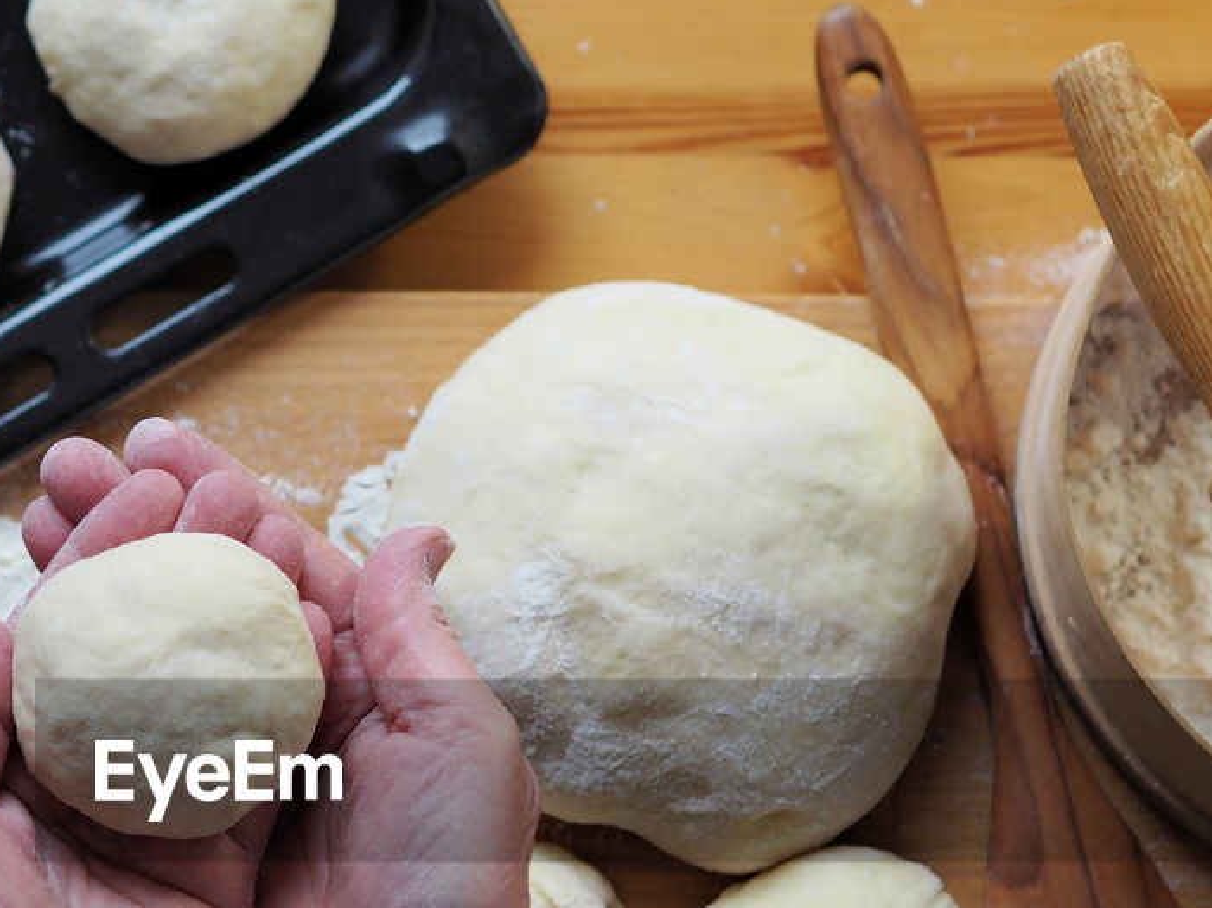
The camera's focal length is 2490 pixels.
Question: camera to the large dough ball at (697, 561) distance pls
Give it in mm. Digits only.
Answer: 612

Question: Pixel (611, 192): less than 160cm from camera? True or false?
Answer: true

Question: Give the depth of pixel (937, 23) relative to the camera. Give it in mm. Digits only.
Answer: 682

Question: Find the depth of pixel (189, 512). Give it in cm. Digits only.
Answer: 57

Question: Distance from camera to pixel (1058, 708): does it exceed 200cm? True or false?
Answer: false

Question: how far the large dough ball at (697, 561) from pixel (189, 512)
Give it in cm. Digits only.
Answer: 13

